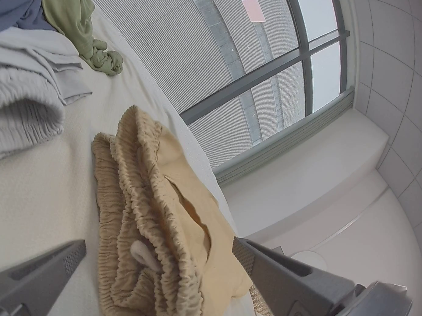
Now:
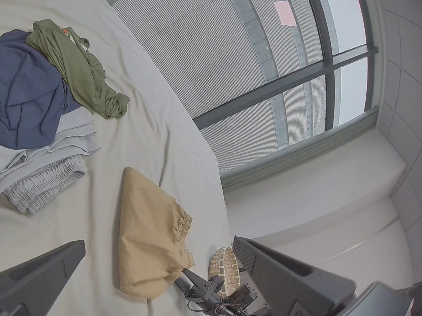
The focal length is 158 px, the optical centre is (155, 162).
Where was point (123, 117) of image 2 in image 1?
[117, 77]
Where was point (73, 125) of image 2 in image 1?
[39, 45]
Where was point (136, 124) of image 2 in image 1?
[133, 92]
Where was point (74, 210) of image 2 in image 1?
[27, 246]
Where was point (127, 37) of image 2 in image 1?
[105, 20]
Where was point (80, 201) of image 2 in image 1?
[44, 213]
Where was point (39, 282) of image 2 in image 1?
on the gripper
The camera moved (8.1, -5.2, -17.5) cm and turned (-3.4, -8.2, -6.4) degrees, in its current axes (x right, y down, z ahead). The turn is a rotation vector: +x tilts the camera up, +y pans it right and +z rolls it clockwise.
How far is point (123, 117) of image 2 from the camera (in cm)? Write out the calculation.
In image 1: (117, 77)
Lens distortion: too large to triangulate
Depth ≈ 45.3 cm
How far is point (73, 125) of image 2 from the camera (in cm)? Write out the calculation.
In image 1: (39, 45)
Lens distortion: too large to triangulate
Depth ≈ 27.7 cm
